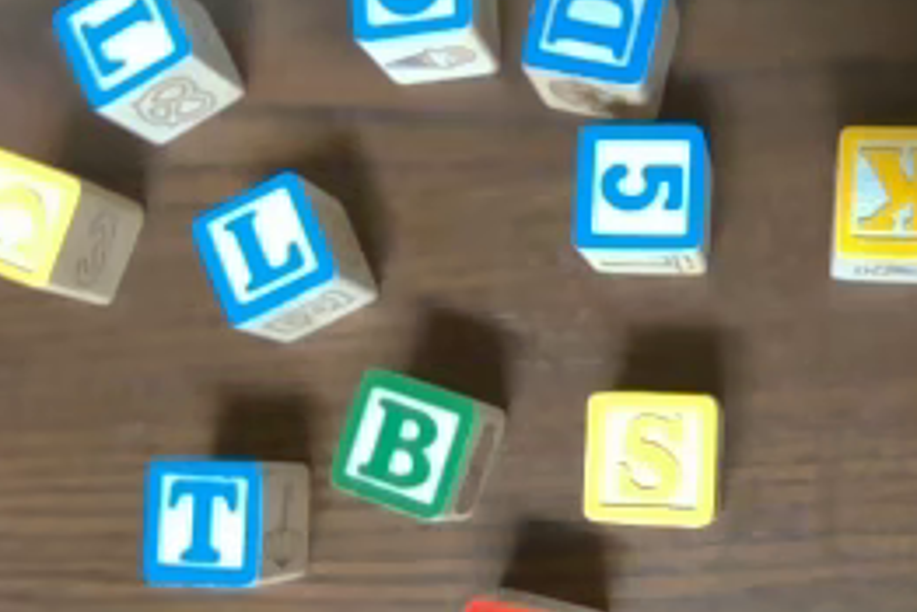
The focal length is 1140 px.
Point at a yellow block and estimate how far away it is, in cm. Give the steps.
Position in the image: (652, 431)
Endpoints: (648, 522), (656, 393)
Size in pixels = √((656 - 648)² + (522 - 393)²) = 129 px
Actual size ≈ 3.0 cm
Depth = focal length × actual size / size in pixels = 1140 × 3.0 / 129 = 26.5 cm
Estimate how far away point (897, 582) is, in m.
0.282
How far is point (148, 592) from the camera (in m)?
0.309
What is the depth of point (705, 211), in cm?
26.5
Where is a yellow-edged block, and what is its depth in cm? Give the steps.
Position in the image: (901, 166)
Endpoints: (903, 127), (903, 281)
Size in pixels = 281 - 127 = 154 px
Actual size ≈ 3.5 cm
Depth = focal length × actual size / size in pixels = 1140 × 3.5 / 154 = 25.9 cm
